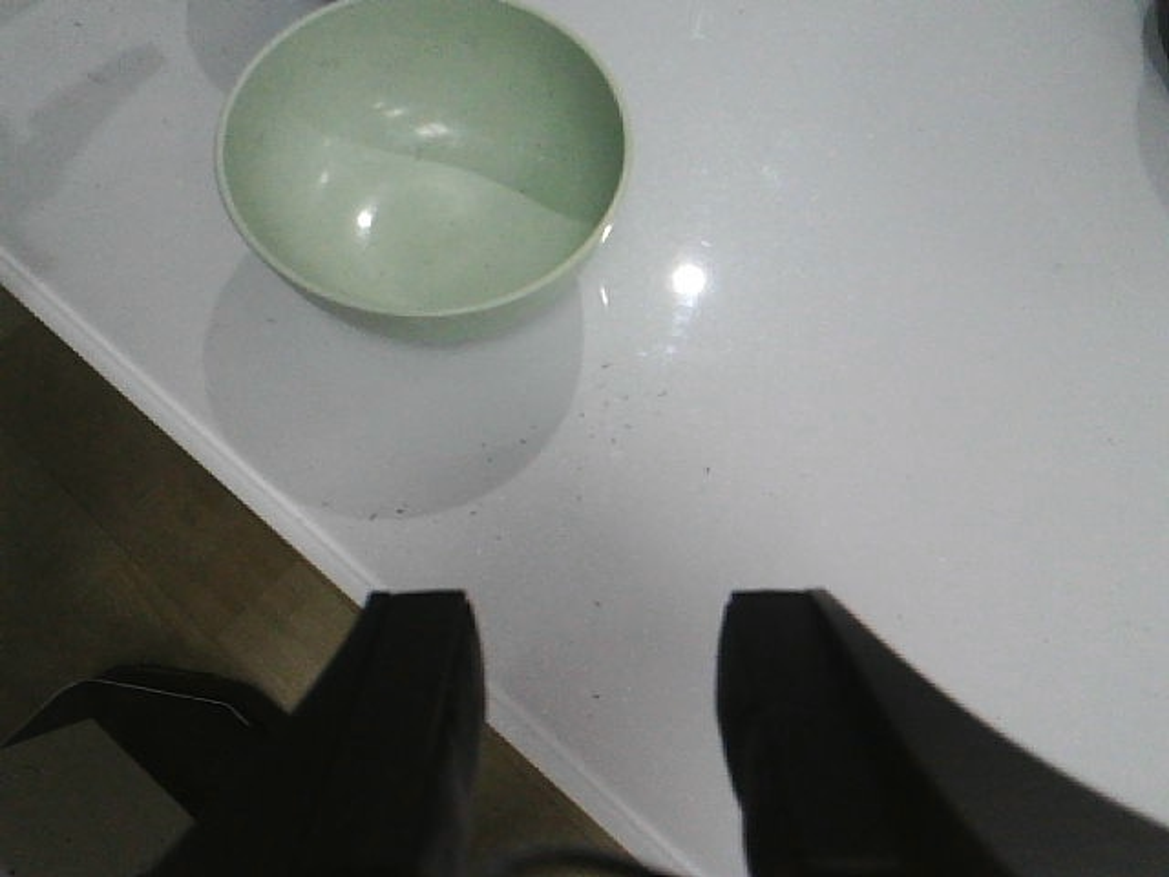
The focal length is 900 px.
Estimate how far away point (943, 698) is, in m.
0.085
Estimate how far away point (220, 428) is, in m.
0.313
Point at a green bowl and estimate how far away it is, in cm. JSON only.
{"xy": [421, 154], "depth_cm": 34.6}
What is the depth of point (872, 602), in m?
0.302
